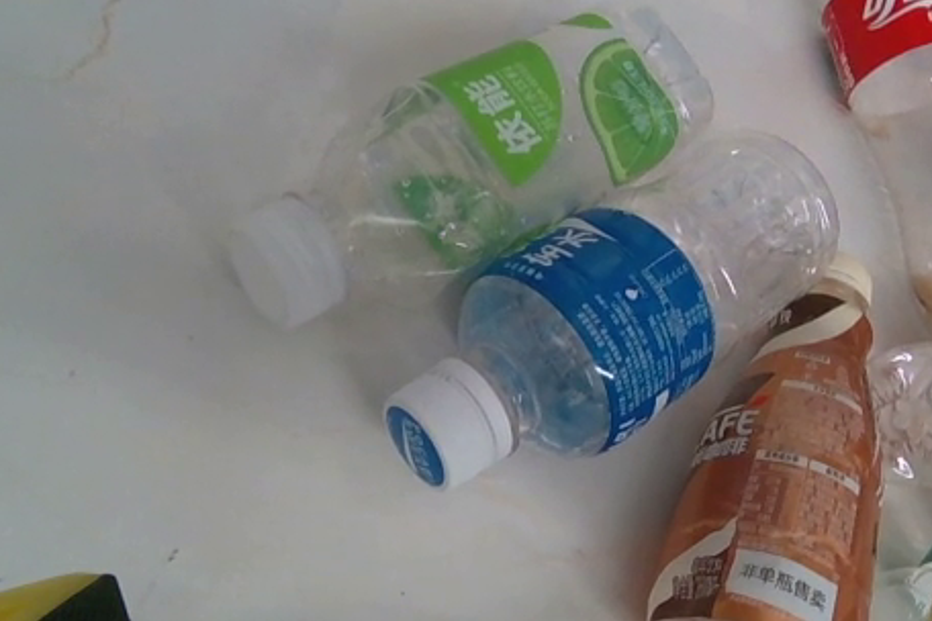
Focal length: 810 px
1. If the green-label bottle at pixel 491,141 tows the brown coffee bottle at pixel 767,499 behind it, which way is the pair heading in the image, left or right?
left
2. If the camera's near clipping plane were pushed steadily outward, which of the brown coffee bottle at pixel 767,499 or the red-cap cola bottle at pixel 900,29 would get clipped first?
the brown coffee bottle
3. Which way do you tap the red-cap cola bottle at pixel 900,29, right or left in this view, to close the gap between it and the green-label bottle at pixel 491,141?
left
4. If the blue-label bottle at pixel 614,315 is ranked as more distant from the camera than the red-cap cola bottle at pixel 900,29, is that ranking wrong or correct?
wrong
5. If the items were numbered upward starting from the bottom of the picture, which of the green-label bottle at pixel 491,141 or the blue-label bottle at pixel 614,315 gets the larger number?
the green-label bottle
6. From the wrist camera's view, which side of the red-cap cola bottle at pixel 900,29 faces toward the gripper: left or right?
left
